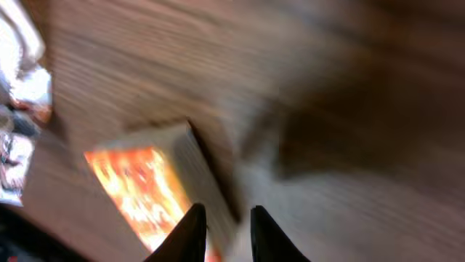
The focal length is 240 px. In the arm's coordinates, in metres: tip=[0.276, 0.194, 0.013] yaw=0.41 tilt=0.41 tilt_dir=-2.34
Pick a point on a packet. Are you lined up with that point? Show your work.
Packet: at (25, 77)
Going straight down, the gripper lands at: (247, 181)
Offset right in the image ≈ -0.125 m
Offset up in the image ≈ 0.035 m
Image right, in the arm's axes = (cos(yaw), sin(yaw)) = (cos(0.41), sin(0.41)) = (0.917, 0.399)
Image up, in the arm's axes = (-sin(yaw), cos(yaw)) = (-0.399, 0.917)
Move = offset right · image right + offset up · image up = -0.125 · (0.917, 0.399) + 0.035 · (-0.399, 0.917) = (-0.129, -0.018) m
New position = tip + move = (0.276, 0.194) + (-0.129, -0.018) = (0.147, 0.176) m
Length of the move = √((-0.129)² + (-0.018)²) = 0.130 m
Lined up (within 0.02 m)? 0.130 ≥ 0.02, so no
